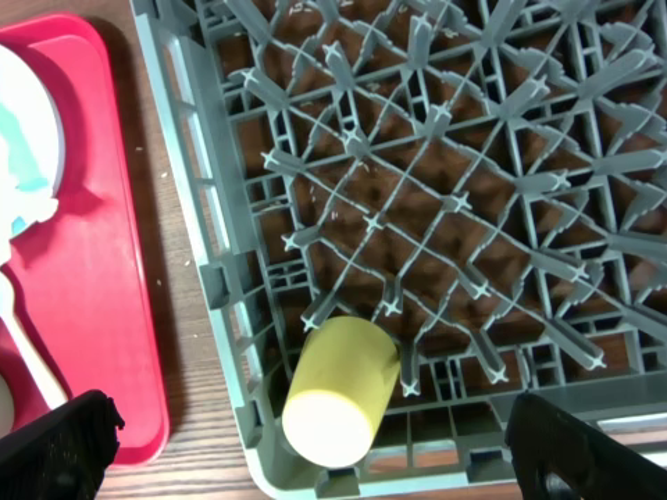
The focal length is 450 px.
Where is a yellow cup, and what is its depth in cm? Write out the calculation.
Location: (349, 363)
Edge pixels: (315, 463), (365, 321)
Apparent size = √((365 − 315)² + (463 − 321)²) = 151 px
Real size ≈ 10.1 cm
Distance from the camera = focal length × real size / apparent size = 450 × 10.1 / 151 = 30.1 cm
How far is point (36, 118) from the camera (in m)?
0.40
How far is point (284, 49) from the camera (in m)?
0.34
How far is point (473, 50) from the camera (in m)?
0.32
